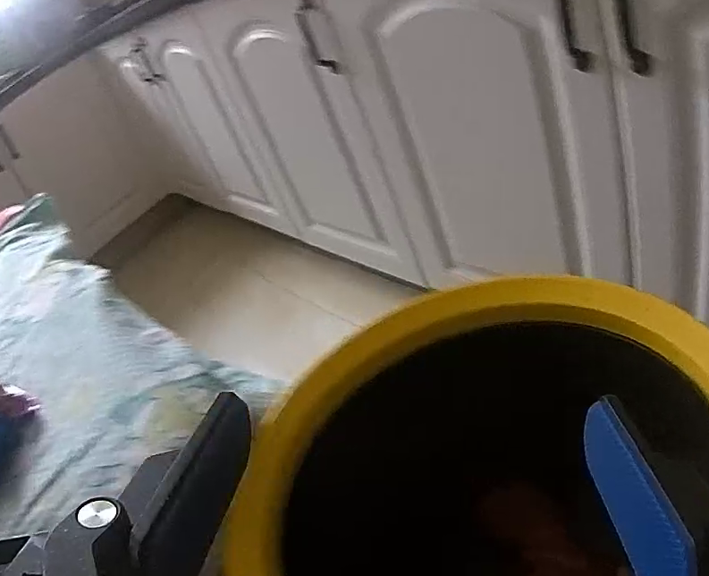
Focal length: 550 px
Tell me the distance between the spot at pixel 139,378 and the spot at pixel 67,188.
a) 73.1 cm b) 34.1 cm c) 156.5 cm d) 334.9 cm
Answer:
c) 156.5 cm
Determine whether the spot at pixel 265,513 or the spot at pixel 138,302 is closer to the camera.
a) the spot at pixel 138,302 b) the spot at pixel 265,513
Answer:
b) the spot at pixel 265,513
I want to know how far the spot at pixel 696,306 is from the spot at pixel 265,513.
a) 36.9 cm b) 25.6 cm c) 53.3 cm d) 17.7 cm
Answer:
c) 53.3 cm
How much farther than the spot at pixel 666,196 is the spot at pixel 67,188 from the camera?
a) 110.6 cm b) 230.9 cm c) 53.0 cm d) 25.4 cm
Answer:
a) 110.6 cm
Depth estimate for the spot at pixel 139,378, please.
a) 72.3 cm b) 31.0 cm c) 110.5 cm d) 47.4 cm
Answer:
b) 31.0 cm
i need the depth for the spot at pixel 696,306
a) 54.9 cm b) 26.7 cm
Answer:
a) 54.9 cm
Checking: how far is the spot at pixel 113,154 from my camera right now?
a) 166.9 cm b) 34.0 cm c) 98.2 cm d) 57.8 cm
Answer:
a) 166.9 cm
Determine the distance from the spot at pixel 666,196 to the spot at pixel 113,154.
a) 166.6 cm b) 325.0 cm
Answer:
a) 166.6 cm
